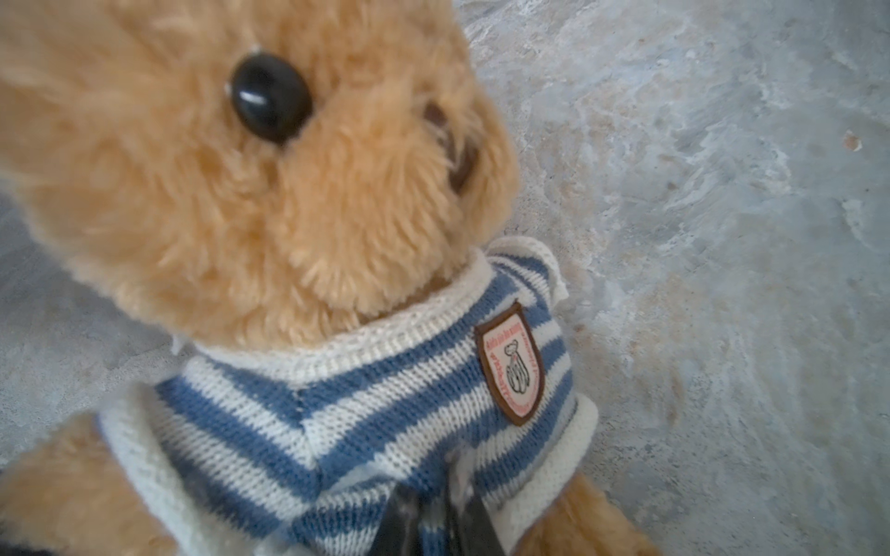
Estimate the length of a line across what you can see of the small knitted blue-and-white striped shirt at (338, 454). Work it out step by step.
Real size ≈ 12.8 cm
Edges: (160, 519), (570, 370)
Size in pixels = √((570 − 160)² + (519 − 370)²) = 436 px
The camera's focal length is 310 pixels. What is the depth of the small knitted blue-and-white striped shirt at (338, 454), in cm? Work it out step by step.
Distance = focal length × real size ÷ size in pixels = 310 × 12.8 ÷ 436 = 9.1 cm
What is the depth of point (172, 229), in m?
0.070
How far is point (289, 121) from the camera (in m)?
0.069
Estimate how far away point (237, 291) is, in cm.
7.5
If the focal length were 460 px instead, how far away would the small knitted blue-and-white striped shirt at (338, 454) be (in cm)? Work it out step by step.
Distance = focal length × real size ÷ size in pixels = 460 × 12.8 ÷ 436 = 13.5 cm
